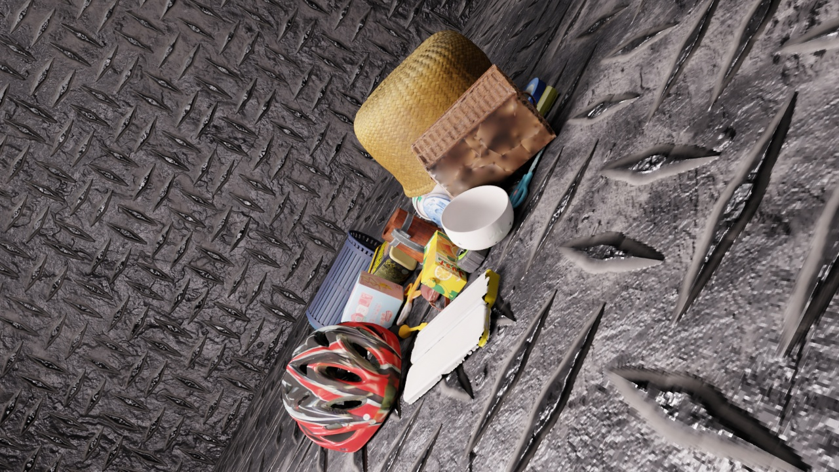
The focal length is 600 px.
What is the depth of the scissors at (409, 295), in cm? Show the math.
Edges: (420, 278), (396, 321)
True span across the line of sight ≈ 9.4 cm
Apparent span = √((420 − 396)² + (321 − 278)²) = 49 px
Depth = focal length × true span / apparent span = 600 × 9.4 / 49 = 115.1 cm
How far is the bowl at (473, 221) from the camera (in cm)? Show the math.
Edges: (441, 218), (513, 217)
True span across the line of sight ≈ 10.5 cm
Apparent span = √((513 − 441)² + (218 − 217)²) = 72 px
Depth = focal length × true span / apparent span = 600 × 10.5 / 72 = 87.5 cm
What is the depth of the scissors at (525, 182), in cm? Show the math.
Edges: (543, 149), (510, 200)
True span across the line of sight ≈ 9.1 cm
Apparent span = √((543 − 510)² + (200 − 149)²) = 61 px
Depth = focal length × true span / apparent span = 600 × 9.1 / 61 = 89.5 cm
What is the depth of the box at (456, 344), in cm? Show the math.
Edges: (497, 273), (404, 401)
True span across the line of sight ≈ 21.7 cm
Apparent span = √((497 − 404)² + (401 − 273)²) = 158 px
Depth = focal length × true span / apparent span = 600 × 21.7 / 158 = 82.4 cm
